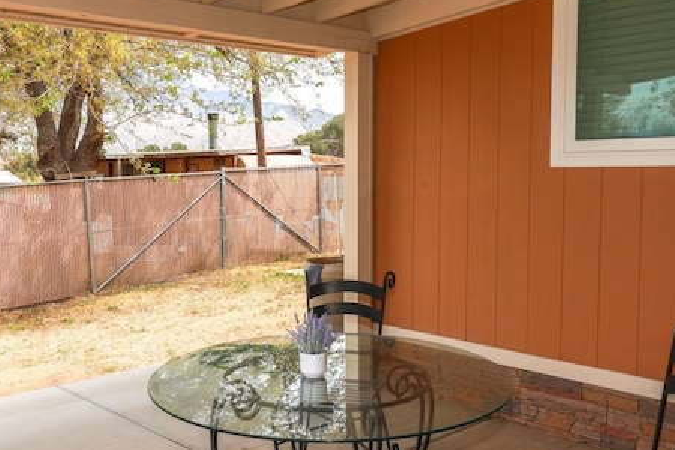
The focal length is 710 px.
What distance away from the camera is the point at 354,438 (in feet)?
6.44

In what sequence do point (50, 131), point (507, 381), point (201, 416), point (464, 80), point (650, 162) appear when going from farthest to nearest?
point (50, 131)
point (464, 80)
point (650, 162)
point (507, 381)
point (201, 416)

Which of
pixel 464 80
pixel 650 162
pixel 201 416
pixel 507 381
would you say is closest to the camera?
pixel 201 416

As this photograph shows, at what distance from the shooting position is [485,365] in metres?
2.82

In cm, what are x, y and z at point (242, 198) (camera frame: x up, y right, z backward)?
(33, -119, -884)

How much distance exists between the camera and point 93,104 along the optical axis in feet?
27.7

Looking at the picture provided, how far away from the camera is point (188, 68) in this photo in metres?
8.18

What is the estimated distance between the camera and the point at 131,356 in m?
6.33

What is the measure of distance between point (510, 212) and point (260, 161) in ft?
23.3

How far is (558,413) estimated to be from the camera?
374 centimetres

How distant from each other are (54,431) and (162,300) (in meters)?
3.97

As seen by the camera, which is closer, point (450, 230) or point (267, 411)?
point (267, 411)

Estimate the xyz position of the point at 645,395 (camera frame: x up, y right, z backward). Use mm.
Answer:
(-796, 1438, -3418)

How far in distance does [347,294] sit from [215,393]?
7.53 ft

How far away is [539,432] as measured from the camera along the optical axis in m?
3.81

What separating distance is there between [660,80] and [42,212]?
5912 mm

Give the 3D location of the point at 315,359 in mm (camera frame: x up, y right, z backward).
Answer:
(-467, -77, -2481)

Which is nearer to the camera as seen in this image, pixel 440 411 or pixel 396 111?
pixel 440 411

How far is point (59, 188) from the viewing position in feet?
23.8

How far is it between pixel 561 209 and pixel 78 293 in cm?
548

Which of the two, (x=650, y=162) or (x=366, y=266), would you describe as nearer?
(x=650, y=162)

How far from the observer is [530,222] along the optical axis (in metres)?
3.79

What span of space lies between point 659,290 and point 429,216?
4.41ft
